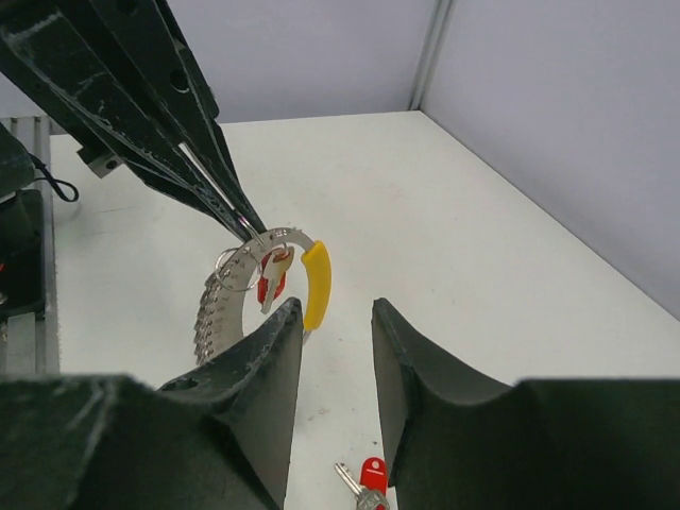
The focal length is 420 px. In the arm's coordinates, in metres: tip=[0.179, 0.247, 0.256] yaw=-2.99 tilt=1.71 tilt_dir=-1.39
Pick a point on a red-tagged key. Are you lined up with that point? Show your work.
Red-tagged key: pixel (374, 470)
Where the gripper would land if lowered straight down: below the image
Offset right in the image: about 0.067 m
Offset up in the image: about 0.035 m
Image right, in the arm's axes = (cos(yaw), sin(yaw)) = (cos(-2.99), sin(-2.99)) = (-0.989, -0.151)
Image up, in the arm's axes = (-sin(yaw), cos(yaw)) = (0.151, -0.989)
Move = offset right * image right + offset up * image up = 0.067 * (-0.989, -0.151) + 0.035 * (0.151, -0.989) = (-0.061, -0.045) m
Goal = tip + move = (0.179, 0.247) + (-0.061, -0.045) = (0.118, 0.202) m
Distance to move = sqrt((-0.061)^2 + (-0.045)^2) = 0.076 m
Lined up (within 0.02 m)? 0.076 >= 0.02, so no
